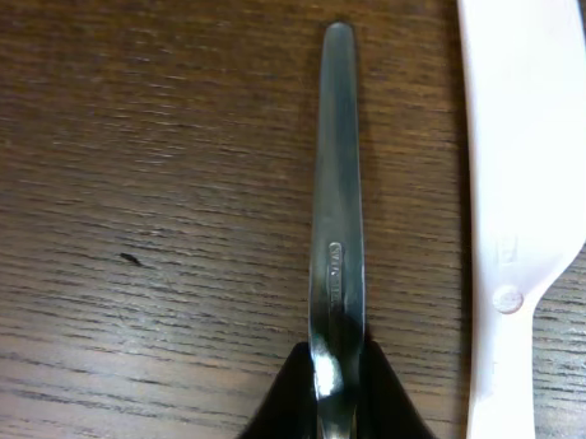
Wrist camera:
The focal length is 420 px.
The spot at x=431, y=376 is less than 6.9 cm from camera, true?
No.
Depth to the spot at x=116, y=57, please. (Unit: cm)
The spot at x=116, y=57 sits about 8.5 cm away.
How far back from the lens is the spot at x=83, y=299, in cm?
Looks like 10.7 cm.
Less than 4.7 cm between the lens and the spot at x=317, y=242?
No.
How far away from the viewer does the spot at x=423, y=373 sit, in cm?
The depth is 9.5 cm.
